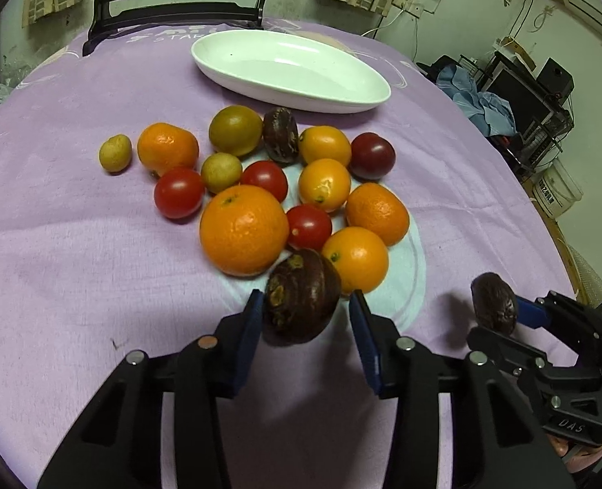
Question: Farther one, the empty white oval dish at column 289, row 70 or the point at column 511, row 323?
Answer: the empty white oval dish at column 289, row 70

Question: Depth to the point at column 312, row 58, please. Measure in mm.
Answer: 320 mm

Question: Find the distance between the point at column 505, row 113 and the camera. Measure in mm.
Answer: 837 mm

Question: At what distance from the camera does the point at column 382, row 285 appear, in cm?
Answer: 15.5 cm

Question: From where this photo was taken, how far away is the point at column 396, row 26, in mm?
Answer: 837 mm

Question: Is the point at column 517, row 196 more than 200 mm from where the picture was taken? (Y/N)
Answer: Y

